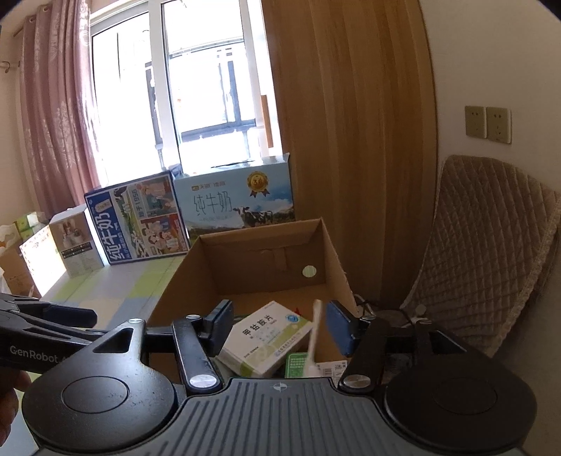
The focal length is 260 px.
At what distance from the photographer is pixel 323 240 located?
424 millimetres

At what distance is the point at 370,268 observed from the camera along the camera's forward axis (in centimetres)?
86.2

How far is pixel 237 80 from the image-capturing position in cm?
221.8

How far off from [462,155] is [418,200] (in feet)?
0.735

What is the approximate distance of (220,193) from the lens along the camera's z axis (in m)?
0.581

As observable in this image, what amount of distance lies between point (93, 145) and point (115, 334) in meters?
1.790

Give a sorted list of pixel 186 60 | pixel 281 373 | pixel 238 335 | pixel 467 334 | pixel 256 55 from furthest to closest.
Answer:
pixel 186 60 > pixel 256 55 > pixel 467 334 > pixel 238 335 > pixel 281 373

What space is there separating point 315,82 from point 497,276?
2.141 feet

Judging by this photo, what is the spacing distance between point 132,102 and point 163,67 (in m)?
0.526

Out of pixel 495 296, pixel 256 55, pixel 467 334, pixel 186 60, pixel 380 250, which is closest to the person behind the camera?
pixel 495 296

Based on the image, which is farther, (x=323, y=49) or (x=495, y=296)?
(x=323, y=49)

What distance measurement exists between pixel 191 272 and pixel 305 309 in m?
0.193

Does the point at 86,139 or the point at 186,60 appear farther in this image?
the point at 186,60

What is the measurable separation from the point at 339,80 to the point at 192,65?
2058 millimetres

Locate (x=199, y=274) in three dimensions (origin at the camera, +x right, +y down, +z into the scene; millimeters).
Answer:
(-128, 51, 409)

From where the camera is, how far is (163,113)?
57.97 inches

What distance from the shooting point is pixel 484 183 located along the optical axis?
47.2 cm

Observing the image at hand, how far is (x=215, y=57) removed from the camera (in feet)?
6.398

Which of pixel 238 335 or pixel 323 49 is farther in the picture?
pixel 323 49

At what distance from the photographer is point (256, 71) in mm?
1267

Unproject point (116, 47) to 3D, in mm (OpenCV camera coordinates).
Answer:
(-1489, -1783, 1541)

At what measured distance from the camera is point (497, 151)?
44.5 cm

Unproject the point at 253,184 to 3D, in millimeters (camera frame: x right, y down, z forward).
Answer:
(-56, -128, 567)
